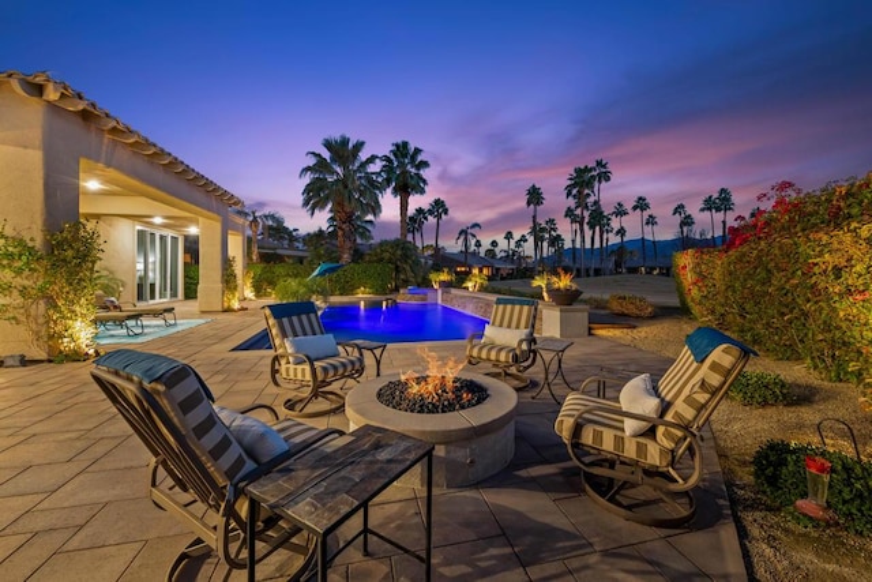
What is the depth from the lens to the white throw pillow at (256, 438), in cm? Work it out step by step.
Edge pixels: (216, 405), (264, 463)
True size parallel to the image plane: about 38.4 cm
Apparent size = sqrt((264 - 216)^2 + (463 - 405)^2) = 75 px
Focal length: about 350 px
Distance from the camera = focal length * true size / apparent size = 350 * 38.4 / 75 = 179.2 cm
